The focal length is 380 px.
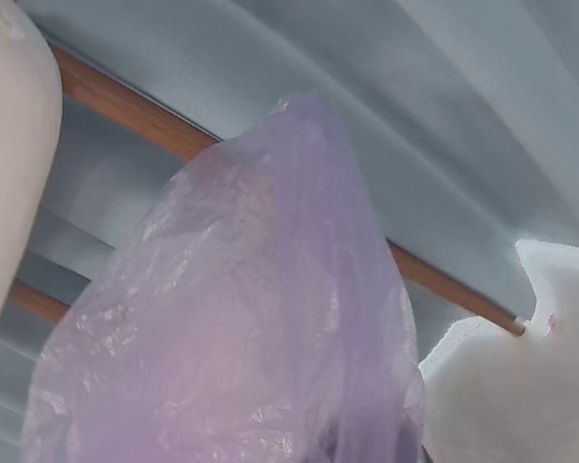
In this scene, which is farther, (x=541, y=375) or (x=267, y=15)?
(x=541, y=375)

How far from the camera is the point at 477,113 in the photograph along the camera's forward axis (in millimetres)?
314

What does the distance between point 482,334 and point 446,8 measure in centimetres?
48.3

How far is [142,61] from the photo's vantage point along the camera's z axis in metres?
0.276

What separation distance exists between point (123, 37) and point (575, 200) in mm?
471

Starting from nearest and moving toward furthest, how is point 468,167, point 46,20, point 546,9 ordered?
point 46,20 → point 546,9 → point 468,167

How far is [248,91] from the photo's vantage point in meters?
0.313

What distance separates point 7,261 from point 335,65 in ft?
1.321

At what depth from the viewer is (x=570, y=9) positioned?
282 millimetres

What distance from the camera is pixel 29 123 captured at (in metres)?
0.250

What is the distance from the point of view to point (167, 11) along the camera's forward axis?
0.296m

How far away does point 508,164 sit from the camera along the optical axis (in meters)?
0.361

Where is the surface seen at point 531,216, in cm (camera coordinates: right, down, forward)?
(31.4, -1.9, 43.4)

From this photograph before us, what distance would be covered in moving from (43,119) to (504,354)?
0.612 metres

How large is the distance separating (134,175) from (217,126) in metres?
0.151

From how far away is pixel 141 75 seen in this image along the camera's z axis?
0.279 meters

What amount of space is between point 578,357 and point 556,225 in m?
0.179

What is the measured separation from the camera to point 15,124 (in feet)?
0.787

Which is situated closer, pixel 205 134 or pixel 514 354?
pixel 205 134

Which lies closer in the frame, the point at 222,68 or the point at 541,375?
the point at 222,68

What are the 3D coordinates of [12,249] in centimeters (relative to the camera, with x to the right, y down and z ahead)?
(-29.3, 2.0, 36.4)

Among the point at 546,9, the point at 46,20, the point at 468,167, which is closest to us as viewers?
the point at 46,20

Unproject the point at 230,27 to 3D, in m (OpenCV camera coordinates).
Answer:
(-0.060, -0.189, 0.334)
